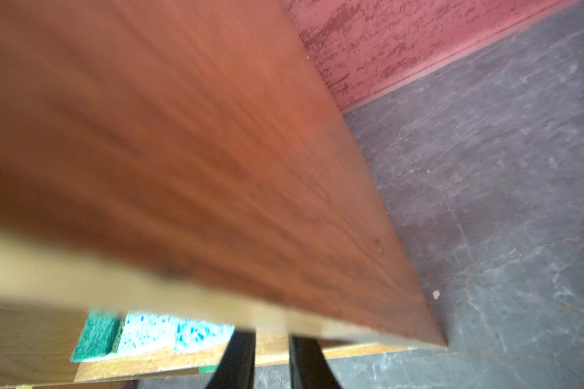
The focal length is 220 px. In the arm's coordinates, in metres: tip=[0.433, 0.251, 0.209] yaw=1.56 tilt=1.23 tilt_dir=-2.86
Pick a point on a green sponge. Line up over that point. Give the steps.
Green sponge: at (98, 342)
Going straight down, the gripper lands at: (392, 343)
Gap right in the picture ≈ -0.180 m
Gap up in the picture ≈ 0.000 m
Picture right, in the arm's axes = (cos(yaw), sin(yaw)) = (cos(1.56), sin(1.56)) = (0.011, 1.000)
Picture up, in the arm's axes = (-sin(yaw), cos(yaw)) = (-1.000, 0.011)
Move = gap right * picture right + gap up * picture up = -0.180 * (0.011, 1.000) + 0.000 * (-1.000, 0.011) = (-0.002, -0.180) m
Goal = tip + move = (0.433, 0.251) + (-0.002, -0.180) = (0.431, 0.071) m
Length of the move = sqrt((-0.002)^2 + (-0.180)^2) = 0.180 m
Already lined up (within 0.02 m)? 0.180 >= 0.02, so no
